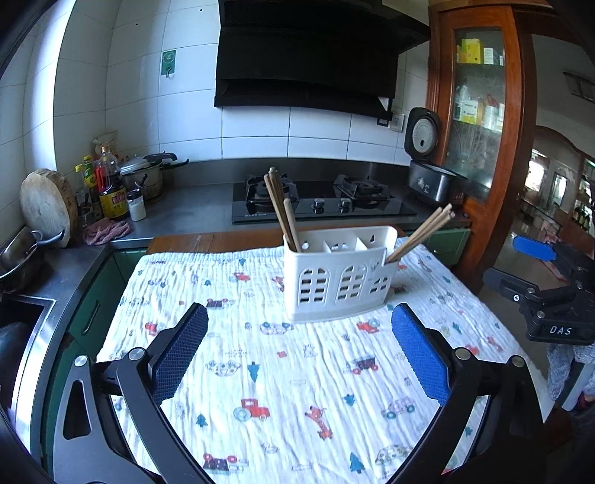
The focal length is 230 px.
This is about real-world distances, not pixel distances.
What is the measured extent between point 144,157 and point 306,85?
2.620 feet

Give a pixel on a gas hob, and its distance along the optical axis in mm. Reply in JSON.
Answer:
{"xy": [319, 201], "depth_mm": 841}

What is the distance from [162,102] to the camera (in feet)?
2.63

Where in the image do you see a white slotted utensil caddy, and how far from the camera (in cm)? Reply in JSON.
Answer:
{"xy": [338, 275], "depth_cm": 33.2}

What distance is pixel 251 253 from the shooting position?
21.28 inches

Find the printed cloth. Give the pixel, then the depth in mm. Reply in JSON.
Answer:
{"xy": [290, 365], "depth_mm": 297}

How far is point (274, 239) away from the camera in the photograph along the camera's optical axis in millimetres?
616

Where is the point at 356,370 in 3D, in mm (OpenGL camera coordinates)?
(83, -190, -292)

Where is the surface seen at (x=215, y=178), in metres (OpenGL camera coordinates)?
(-0.416, 0.307, -1.047)

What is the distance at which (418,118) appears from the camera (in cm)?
96.3

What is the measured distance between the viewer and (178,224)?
68.2cm

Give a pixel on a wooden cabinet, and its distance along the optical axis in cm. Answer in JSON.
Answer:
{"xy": [479, 130], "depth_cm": 83.5}

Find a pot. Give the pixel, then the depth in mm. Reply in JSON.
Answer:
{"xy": [150, 178], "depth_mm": 803}

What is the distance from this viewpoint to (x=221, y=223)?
2.295 feet

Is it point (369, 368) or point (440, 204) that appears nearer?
point (369, 368)

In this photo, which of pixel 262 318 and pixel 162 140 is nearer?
pixel 262 318

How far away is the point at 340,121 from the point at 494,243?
105.8cm

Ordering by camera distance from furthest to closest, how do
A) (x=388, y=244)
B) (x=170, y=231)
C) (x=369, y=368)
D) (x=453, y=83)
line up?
(x=453, y=83) → (x=170, y=231) → (x=388, y=244) → (x=369, y=368)

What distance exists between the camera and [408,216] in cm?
87.4

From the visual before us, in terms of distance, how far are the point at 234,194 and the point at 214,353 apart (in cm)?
71.9

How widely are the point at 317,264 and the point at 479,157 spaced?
1203 mm

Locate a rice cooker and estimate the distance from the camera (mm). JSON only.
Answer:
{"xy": [431, 174], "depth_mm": 933}

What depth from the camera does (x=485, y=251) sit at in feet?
2.96
